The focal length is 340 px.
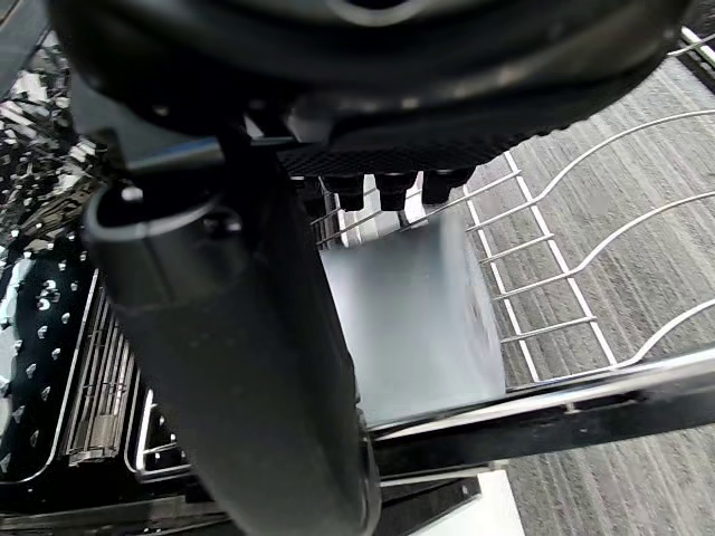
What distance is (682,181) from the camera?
0.521 metres

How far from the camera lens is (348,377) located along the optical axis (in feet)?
0.261

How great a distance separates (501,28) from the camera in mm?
43

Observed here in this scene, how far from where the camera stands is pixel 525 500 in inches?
18.31

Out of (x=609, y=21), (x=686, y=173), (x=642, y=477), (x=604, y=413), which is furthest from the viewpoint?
(x=686, y=173)

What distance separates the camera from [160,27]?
0.040 metres

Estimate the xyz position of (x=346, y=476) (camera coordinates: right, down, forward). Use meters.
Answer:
(-0.004, 0.043, 0.071)

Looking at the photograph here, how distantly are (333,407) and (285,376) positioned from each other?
0.057 feet

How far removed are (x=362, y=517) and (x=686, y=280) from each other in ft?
1.987

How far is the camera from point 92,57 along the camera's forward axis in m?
0.042

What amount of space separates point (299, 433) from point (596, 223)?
0.656 metres

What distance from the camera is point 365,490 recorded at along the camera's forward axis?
0.268 ft

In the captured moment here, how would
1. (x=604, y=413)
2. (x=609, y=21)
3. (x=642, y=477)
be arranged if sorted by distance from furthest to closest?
(x=642, y=477)
(x=604, y=413)
(x=609, y=21)

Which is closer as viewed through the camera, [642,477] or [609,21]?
[609,21]

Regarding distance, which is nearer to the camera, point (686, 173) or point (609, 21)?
point (609, 21)

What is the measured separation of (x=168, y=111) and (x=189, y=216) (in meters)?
0.017

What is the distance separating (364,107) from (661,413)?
123mm

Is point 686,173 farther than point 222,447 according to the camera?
Yes

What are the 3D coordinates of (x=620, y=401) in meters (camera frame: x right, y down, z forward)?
(0.080, 0.040, 0.104)

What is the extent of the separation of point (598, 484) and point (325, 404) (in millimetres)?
546

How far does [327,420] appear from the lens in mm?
64

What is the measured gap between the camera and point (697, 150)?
52.4cm

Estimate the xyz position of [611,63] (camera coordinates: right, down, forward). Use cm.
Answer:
(3.5, -2.9, 4.7)
